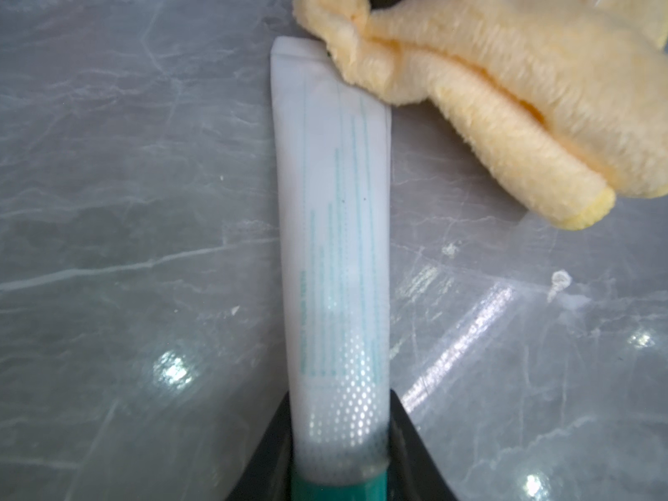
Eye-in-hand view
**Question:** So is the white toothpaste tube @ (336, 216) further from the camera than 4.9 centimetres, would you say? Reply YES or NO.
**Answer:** YES

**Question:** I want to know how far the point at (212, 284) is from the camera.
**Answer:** 10.3 centimetres

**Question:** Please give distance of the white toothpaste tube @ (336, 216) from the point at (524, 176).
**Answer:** 6.2 centimetres

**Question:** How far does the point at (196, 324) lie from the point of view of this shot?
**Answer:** 10.1 centimetres

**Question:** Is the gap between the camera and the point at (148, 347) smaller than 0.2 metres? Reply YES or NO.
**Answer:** YES

